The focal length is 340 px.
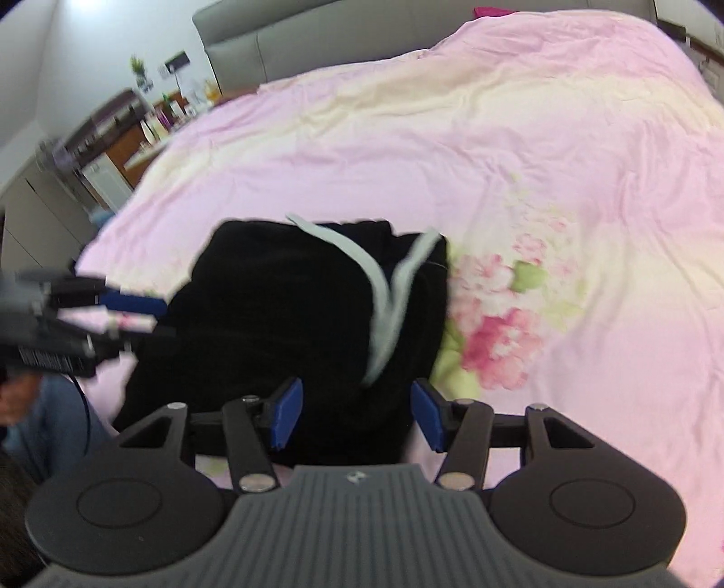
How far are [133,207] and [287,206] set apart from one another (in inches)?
23.34

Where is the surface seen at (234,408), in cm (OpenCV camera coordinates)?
(-3.7, 3.0, 9.0)

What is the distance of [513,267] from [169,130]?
183.7 cm

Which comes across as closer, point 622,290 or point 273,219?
point 622,290

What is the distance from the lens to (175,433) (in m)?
0.070

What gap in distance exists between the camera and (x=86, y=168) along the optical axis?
1492 millimetres

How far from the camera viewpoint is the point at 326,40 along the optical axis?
37.90 inches

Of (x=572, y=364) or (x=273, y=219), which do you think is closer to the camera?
(x=572, y=364)

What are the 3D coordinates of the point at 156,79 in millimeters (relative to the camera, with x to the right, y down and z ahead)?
(-1194, -1320, 1374)

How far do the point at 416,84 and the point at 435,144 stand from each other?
8.38 inches

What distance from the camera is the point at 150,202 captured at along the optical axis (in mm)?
761

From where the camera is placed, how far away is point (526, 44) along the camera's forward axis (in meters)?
0.536

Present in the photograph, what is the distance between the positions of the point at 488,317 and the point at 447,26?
3.518 feet

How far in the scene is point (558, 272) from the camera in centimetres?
29.4

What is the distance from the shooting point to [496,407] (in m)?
0.250

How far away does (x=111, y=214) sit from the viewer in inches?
73.74

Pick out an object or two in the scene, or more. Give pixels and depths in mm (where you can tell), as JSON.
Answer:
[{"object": "pants", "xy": [281, 316]}, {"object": "cluttered side table", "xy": [135, 135], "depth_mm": 1522}]

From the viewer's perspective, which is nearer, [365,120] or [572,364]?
[572,364]
